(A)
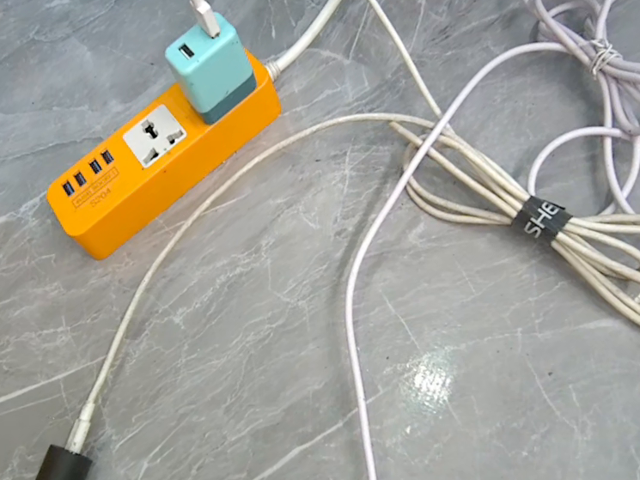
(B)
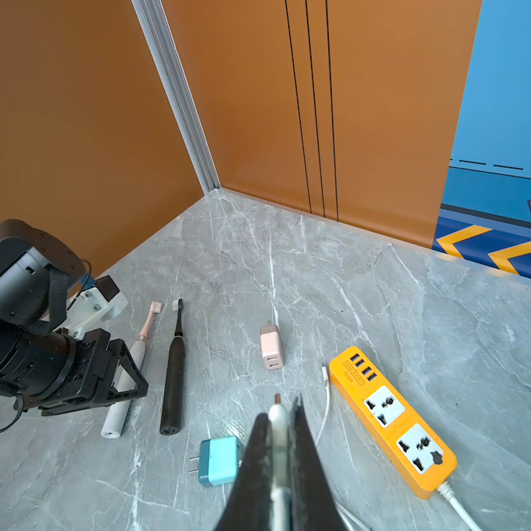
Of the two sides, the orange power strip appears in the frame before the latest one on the left.
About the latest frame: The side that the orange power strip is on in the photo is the right.
